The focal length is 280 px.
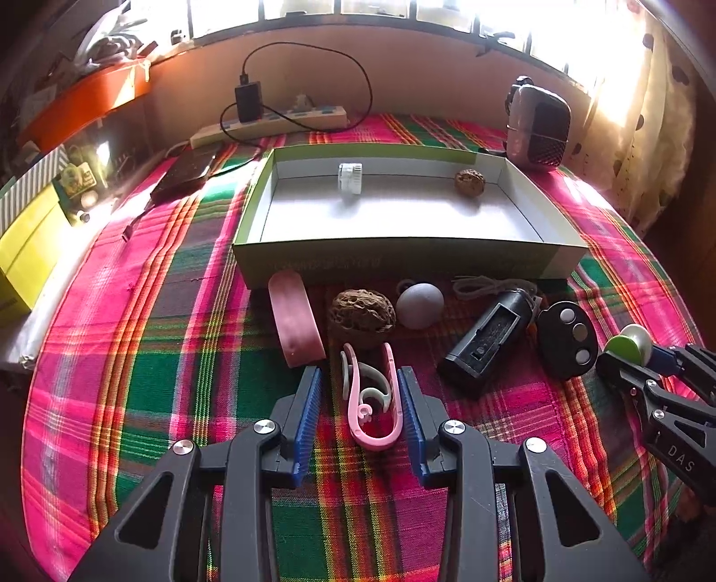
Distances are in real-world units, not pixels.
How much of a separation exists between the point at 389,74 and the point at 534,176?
12.80 inches

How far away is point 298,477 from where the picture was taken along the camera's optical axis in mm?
65

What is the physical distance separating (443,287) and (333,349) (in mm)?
76

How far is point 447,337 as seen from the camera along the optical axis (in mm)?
143

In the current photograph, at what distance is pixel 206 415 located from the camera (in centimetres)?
11.2

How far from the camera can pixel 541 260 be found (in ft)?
0.510

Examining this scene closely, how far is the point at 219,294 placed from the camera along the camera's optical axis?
15.7 cm

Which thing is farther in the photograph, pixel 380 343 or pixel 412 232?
pixel 412 232

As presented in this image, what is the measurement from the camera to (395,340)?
14.1 cm

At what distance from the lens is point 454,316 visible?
151 millimetres

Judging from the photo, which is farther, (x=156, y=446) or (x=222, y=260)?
(x=222, y=260)

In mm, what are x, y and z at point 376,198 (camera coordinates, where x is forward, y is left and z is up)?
(221, -15, 89)

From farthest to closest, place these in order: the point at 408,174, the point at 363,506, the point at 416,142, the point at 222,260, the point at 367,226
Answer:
the point at 416,142 > the point at 408,174 > the point at 367,226 > the point at 222,260 > the point at 363,506

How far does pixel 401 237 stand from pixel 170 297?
0.499 ft

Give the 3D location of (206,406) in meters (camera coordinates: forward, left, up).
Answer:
(0.114, 0.075, -0.050)

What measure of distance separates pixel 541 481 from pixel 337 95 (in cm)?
57.4

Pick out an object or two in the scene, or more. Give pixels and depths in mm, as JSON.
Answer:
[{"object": "pink clip", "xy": [374, 403], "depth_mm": 119}, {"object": "open box", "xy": [394, 258], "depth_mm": 145}]

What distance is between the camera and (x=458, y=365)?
0.113 m
